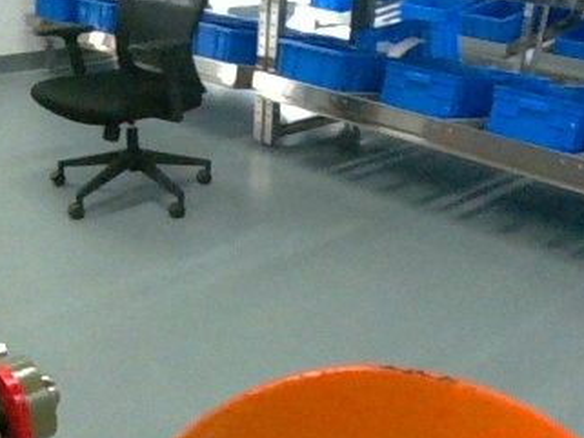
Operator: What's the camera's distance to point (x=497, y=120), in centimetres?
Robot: 261.2 cm
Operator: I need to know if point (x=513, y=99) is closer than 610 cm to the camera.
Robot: yep
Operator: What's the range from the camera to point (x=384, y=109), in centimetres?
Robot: 283.0 cm
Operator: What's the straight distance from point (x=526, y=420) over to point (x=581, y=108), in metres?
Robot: 2.526 m
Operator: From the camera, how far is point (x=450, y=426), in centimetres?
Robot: 7.8 cm
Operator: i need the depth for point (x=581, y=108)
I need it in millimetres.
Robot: 2424 mm
